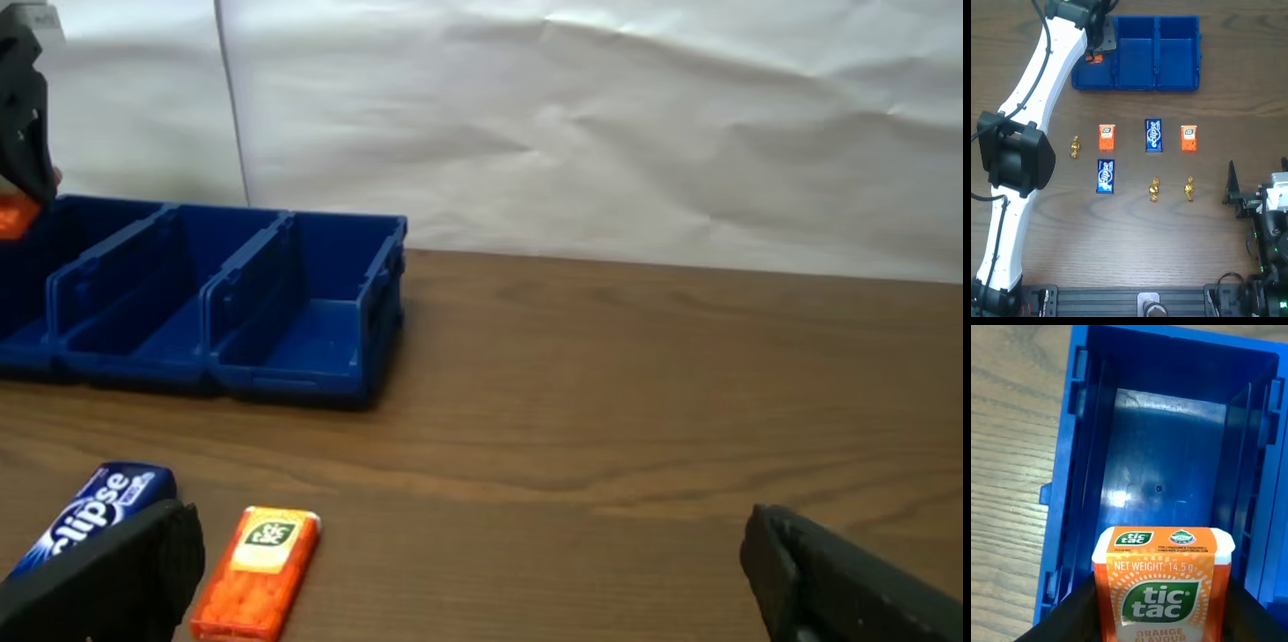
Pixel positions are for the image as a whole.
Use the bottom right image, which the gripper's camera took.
What vertical correction in the tool frame aligns the tool tip with the orange box at (1164, 584)? Tell me briefly.
Answer:
0.020 metres up relative to the gripper axis.
